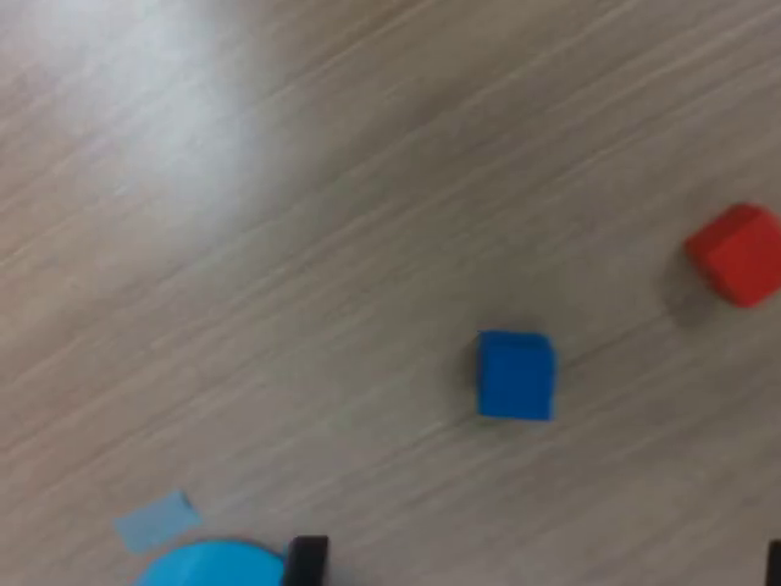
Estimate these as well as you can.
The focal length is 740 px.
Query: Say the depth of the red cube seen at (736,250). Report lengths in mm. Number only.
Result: 251
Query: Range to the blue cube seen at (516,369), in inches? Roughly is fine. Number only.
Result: 10
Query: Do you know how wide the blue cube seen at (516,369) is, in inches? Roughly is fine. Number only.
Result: 1
